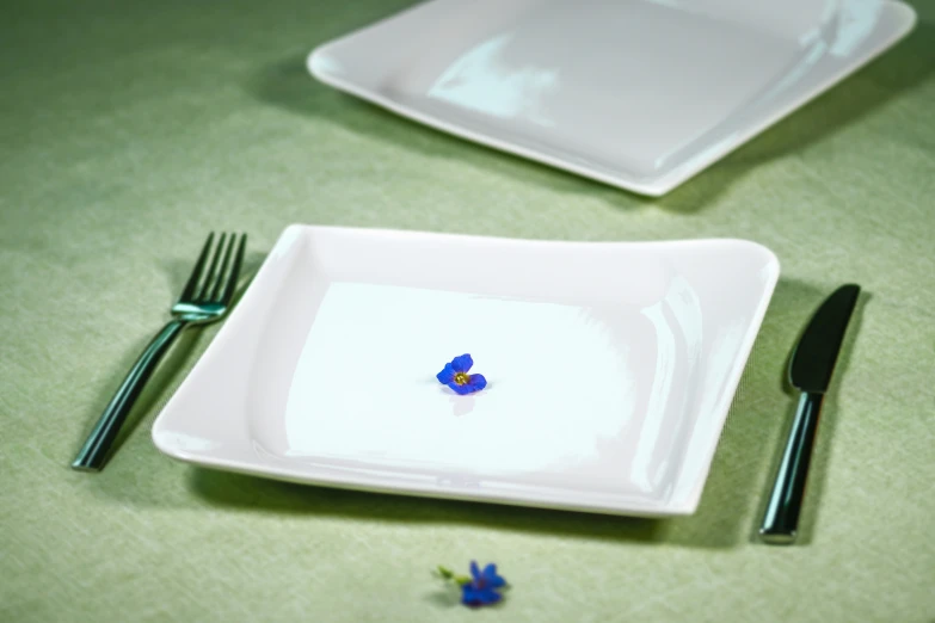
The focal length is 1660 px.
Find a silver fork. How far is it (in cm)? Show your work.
Pixel: (184, 314)
Edge pixels: (79, 469), (244, 235)
Size in pixels = √((244 − 79)² + (469 − 235)²) = 286 px
Physical size ≈ 13.6 cm
Depth = focal length × physical size / size in pixels = 1660 × 13.6 / 286 = 78.9 cm
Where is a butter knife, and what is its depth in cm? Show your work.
Pixel: (810, 406)
Edge pixels: (774, 542), (841, 287)
Size in pixels = √((841 − 774)² + (542 − 287)²) = 264 px
Physical size ≈ 11.3 cm
Depth = focal length × physical size / size in pixels = 1660 × 11.3 / 264 = 71.1 cm
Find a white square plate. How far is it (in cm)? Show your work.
Pixel: (540, 355)
Edge pixels: (186, 378), (745, 355)
Size in pixels = √((745 − 186)² + (378 − 355)²) = 559 px
Physical size ≈ 24.2 cm
Depth = focal length × physical size / size in pixels = 1660 × 24.2 / 559 = 71.9 cm
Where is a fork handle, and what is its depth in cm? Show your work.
Pixel: (124, 400)
Edge pixels: (81, 470), (176, 320)
Size in pixels = √((176 − 81)² + (470 − 320)²) = 178 px
Physical size ≈ 7.7 cm
Depth = focal length × physical size / size in pixels = 1660 × 7.7 / 178 = 71.8 cm
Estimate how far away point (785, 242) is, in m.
0.834
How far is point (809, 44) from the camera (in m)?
0.996
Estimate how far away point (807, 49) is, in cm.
99.2
